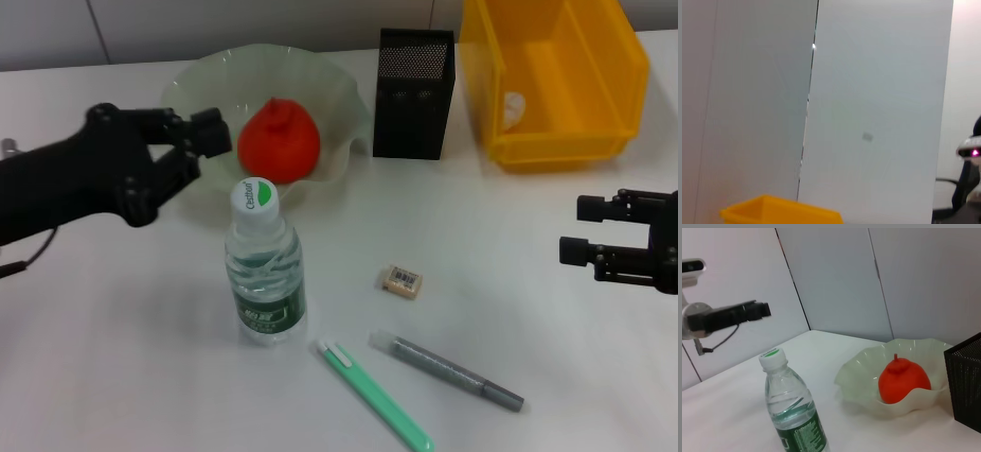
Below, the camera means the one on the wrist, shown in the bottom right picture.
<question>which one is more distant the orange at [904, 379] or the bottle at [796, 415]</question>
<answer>the orange</answer>
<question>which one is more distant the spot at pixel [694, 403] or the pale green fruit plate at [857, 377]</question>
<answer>the spot at pixel [694, 403]</answer>
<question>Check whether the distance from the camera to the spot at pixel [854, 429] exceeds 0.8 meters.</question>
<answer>no</answer>
